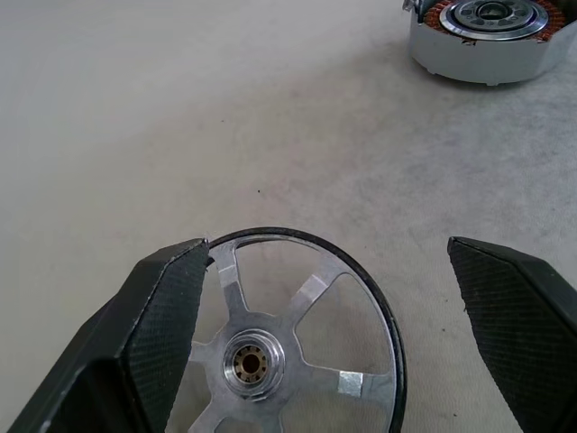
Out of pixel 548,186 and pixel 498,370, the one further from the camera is pixel 548,186.
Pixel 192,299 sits 0.09 m from the camera.
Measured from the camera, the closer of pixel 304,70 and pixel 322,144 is pixel 322,144.
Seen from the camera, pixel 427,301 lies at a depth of 0.12 m.
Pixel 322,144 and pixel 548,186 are 0.10 m apart.
